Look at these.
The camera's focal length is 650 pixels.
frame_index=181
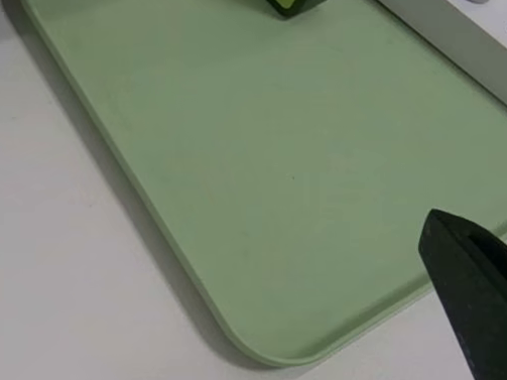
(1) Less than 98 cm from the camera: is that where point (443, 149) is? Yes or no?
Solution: Yes
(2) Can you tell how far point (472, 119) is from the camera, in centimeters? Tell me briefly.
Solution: Looks like 43.9 cm.
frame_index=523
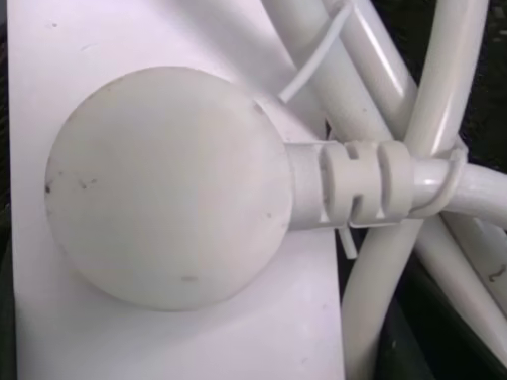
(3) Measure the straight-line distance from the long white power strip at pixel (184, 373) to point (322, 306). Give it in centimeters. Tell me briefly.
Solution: Estimated: 2.4 cm.
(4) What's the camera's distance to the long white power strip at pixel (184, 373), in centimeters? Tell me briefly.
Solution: That's 9.9 cm.
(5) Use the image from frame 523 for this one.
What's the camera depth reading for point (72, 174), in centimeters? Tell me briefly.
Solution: 8.4 cm, roughly.
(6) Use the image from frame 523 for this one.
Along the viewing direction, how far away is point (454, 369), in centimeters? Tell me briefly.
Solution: I'd say 10.3 cm.
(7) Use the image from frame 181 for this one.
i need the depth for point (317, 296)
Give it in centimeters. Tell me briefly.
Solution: Maybe 33.3 cm.
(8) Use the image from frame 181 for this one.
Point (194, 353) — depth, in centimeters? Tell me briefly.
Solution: About 29.5 cm.
